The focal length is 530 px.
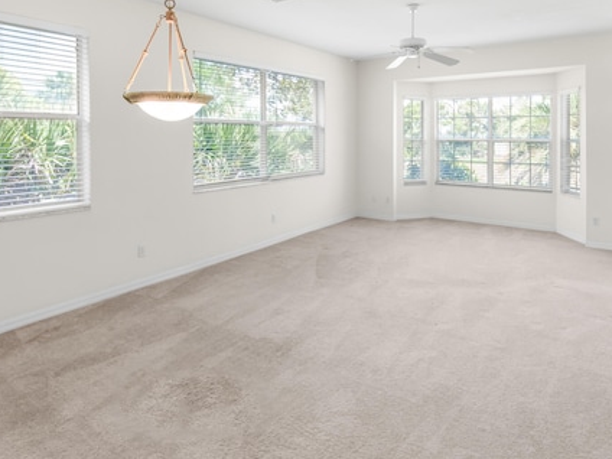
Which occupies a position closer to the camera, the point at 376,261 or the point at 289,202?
the point at 376,261

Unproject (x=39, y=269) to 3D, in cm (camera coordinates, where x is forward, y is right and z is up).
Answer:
(424, -212, -32)

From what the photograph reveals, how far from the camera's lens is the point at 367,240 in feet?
24.3

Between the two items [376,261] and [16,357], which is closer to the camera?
[16,357]

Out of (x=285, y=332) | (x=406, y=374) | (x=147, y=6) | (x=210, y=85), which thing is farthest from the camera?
(x=210, y=85)

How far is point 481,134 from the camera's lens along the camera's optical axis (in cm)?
875

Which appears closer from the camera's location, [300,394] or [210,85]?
[300,394]

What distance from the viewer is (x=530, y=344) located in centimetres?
366

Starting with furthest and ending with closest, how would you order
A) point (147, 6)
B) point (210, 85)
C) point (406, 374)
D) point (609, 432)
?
point (210, 85) > point (147, 6) > point (406, 374) > point (609, 432)

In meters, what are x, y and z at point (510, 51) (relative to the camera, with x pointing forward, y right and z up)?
(7.46, 2.84, 2.48)

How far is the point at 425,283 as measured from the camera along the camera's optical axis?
5216 mm

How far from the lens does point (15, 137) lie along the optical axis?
162 inches

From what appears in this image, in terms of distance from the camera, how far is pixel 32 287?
419cm

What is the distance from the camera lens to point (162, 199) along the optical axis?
536 centimetres

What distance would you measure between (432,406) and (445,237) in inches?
198

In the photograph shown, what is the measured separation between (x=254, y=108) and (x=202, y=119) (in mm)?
1029

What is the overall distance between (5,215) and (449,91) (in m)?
7.11

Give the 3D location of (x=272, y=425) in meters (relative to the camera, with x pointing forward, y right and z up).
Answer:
(2.63, -0.17, -0.97)

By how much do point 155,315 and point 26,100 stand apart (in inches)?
76.7

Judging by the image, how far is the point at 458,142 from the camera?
902 centimetres

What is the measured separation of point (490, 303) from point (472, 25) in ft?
11.1

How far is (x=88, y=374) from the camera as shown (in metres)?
3.24

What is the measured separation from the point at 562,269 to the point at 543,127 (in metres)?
3.16
